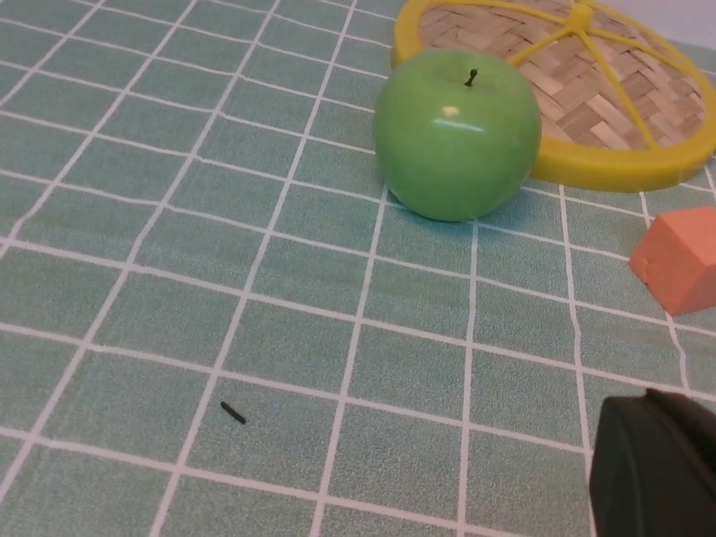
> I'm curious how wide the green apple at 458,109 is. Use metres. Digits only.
0.073
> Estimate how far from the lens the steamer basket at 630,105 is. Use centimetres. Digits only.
39.2
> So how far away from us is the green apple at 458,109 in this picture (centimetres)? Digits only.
28.1
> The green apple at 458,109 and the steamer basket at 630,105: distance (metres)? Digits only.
0.160
